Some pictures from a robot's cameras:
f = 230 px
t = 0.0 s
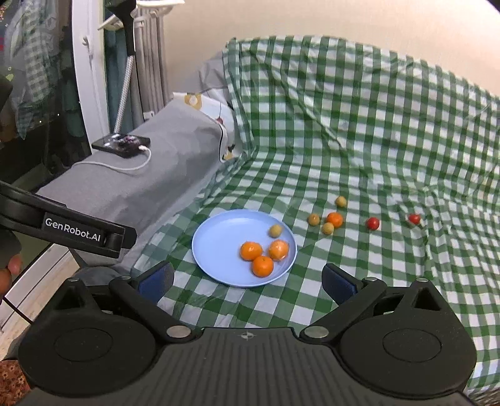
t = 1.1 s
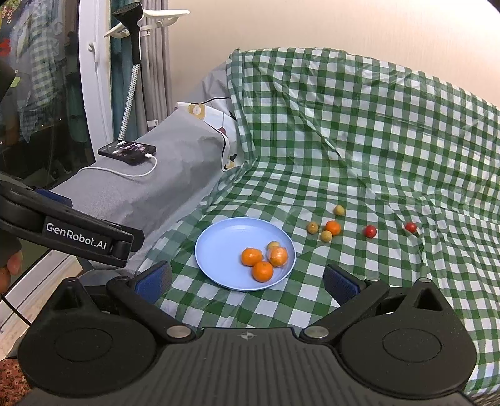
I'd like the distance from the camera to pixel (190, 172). About 58.7cm.
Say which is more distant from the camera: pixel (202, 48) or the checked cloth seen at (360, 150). Pixel (202, 48).
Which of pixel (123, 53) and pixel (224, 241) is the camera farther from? Pixel (123, 53).
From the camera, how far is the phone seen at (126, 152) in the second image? About 46.8cm.
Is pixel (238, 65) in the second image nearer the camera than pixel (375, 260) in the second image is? No.
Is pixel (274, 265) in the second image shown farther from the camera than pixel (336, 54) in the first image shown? No.
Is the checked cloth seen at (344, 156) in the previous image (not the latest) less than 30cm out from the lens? No.
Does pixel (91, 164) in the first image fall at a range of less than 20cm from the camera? No.
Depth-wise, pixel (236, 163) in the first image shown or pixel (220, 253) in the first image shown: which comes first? Pixel (220, 253) in the first image shown.
